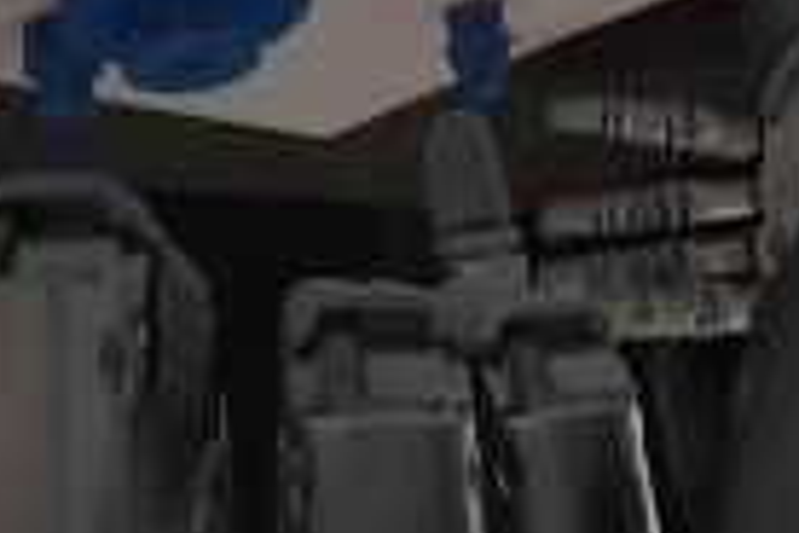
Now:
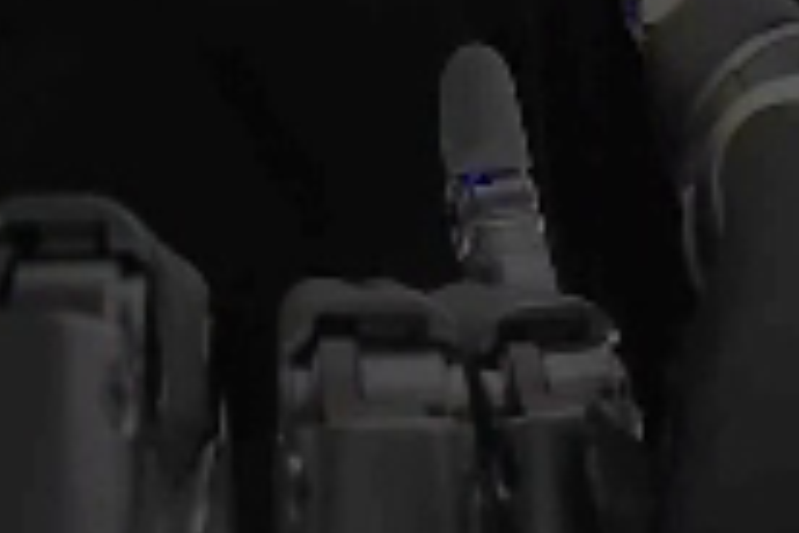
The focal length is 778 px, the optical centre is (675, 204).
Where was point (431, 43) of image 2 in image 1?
hidden
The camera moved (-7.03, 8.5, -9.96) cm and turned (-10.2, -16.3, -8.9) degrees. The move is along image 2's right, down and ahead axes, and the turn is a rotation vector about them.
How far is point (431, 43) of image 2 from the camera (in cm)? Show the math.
In image 1: hidden, so can't triangulate
Depth by eye ≈ 81.3 cm
